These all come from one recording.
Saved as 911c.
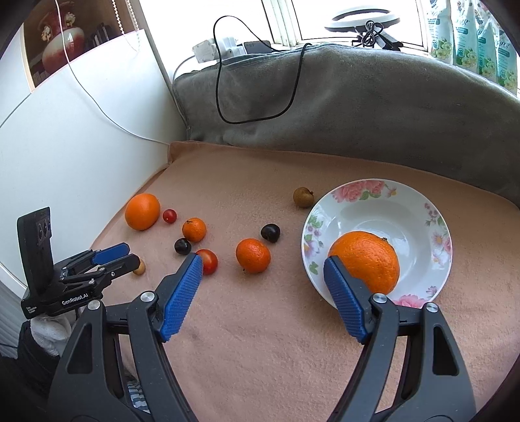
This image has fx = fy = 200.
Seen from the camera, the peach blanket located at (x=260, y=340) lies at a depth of 166mm.
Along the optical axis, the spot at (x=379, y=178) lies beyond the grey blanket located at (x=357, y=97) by 49mm.
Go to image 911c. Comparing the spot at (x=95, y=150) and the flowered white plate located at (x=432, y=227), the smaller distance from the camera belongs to the flowered white plate located at (x=432, y=227).
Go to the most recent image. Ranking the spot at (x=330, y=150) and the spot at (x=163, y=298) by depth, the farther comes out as the spot at (x=330, y=150).
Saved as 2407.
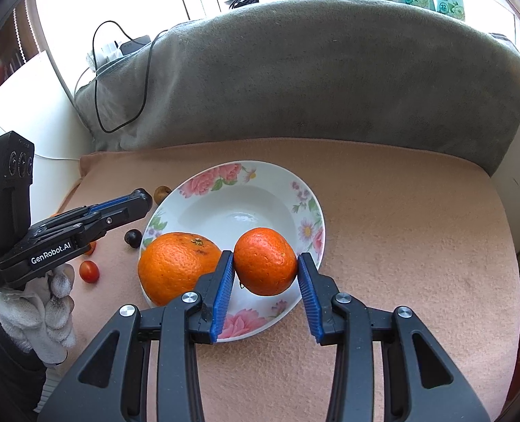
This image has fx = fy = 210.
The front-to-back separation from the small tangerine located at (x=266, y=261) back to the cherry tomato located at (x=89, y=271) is 98mm.
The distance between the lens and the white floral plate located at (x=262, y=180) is 214mm.
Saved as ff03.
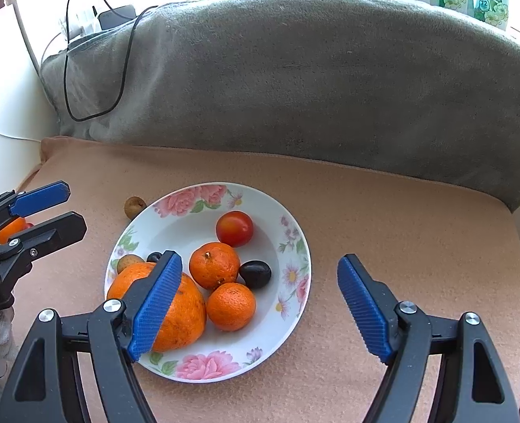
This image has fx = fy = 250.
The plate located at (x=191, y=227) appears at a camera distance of 236mm.
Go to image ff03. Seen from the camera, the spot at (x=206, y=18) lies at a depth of 166mm.
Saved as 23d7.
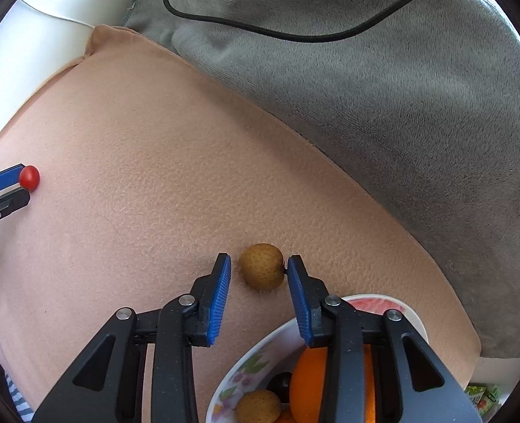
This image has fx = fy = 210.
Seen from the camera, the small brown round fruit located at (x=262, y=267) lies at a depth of 118mm.
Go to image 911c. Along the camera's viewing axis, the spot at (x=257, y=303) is 197mm out.
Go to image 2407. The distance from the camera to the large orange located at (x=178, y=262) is 130mm.
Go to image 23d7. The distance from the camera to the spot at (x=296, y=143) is 165mm.
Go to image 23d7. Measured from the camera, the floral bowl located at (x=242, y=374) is 89mm away.
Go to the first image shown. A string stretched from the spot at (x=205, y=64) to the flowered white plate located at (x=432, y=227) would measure 517mm.
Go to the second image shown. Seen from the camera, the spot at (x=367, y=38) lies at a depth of 124mm.
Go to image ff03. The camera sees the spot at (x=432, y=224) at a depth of 202mm.
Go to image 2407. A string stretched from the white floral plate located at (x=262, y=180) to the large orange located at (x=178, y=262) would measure 121mm.
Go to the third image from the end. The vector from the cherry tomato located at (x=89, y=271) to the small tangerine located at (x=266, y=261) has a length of 254mm.
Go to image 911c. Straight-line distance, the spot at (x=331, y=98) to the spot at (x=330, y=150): 88mm.
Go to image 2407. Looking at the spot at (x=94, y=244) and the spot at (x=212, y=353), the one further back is the spot at (x=94, y=244).
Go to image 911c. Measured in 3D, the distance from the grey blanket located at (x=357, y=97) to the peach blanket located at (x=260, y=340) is 310mm.
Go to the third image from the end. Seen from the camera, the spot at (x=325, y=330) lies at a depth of 64mm.
